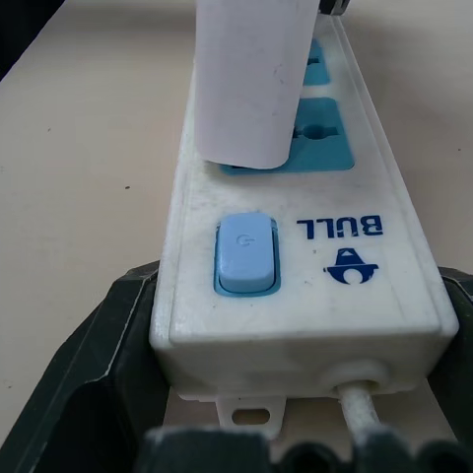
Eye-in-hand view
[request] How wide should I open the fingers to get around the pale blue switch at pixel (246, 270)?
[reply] 1.1 cm
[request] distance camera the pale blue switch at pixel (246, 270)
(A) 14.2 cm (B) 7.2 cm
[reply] (B)
